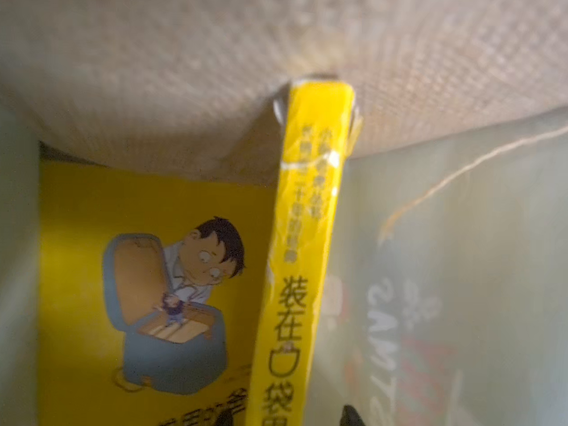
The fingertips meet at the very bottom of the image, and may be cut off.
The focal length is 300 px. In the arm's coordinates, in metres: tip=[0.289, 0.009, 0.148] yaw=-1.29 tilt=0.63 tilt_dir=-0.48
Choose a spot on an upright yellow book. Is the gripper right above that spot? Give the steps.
Upright yellow book: at (304, 270)
Going straight down, the gripper lands at: (211, 331)
Gap right in the picture: about -0.008 m, ignoring height (the point only appears right of the landing spot because of the viewpoint)
Gap up in the picture: about 0.047 m
Picture right, in the arm's axes = (cos(yaw), sin(yaw)) = (cos(-1.29), sin(-1.29)) = (0.277, -0.961)
Picture up, in the arm's axes = (-sin(yaw), cos(yaw)) = (0.961, 0.277)
Move = gap right * picture right + gap up * picture up = -0.008 * (0.277, -0.961) + 0.047 * (0.961, 0.277) = (0.043, 0.021) m
Target = tip + move = (0.289, 0.009) + (0.043, 0.021) = (0.332, 0.030) m
Distance to move = sqrt(0.043^2 + 0.021^2) = 0.048 m
Lined up (within 0.02 m)? 0.048 >= 0.02, so no
